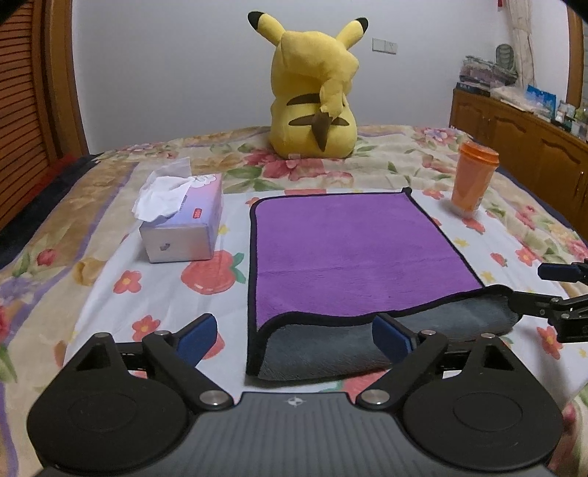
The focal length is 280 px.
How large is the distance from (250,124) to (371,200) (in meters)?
1.33

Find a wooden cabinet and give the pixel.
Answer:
(522,128)

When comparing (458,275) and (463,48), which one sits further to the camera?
(463,48)

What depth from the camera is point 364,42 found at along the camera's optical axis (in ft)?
4.13

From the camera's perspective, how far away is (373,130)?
90.1 centimetres

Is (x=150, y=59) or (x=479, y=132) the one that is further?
(x=479, y=132)

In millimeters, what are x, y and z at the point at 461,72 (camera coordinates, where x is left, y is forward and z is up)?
(-1173, 1365, 1305)

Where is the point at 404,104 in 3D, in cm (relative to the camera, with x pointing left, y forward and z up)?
(-72.6, 154.7, 101.7)

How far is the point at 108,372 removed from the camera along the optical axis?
0.06 meters

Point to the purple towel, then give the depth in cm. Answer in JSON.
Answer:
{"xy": [349, 250], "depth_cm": 35.1}

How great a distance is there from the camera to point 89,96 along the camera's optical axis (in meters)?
1.14

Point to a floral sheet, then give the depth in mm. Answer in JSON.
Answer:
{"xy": [110, 301], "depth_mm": 265}

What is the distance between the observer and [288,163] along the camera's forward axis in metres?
0.62

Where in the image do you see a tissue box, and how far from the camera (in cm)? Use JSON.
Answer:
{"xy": [182, 224], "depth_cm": 30.2}

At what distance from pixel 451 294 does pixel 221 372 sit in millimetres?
251

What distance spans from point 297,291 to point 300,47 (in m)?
0.55

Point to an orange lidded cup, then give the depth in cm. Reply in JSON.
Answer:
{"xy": [472, 178], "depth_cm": 39.4}

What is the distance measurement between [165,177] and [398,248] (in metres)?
0.35

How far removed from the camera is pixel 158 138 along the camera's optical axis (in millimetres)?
1454

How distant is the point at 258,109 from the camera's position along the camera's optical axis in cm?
146.3

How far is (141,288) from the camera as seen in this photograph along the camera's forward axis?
0.29 m

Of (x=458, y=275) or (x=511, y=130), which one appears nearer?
(x=458, y=275)

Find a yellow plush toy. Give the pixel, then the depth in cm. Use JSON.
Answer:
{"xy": [312, 95], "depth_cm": 59.1}
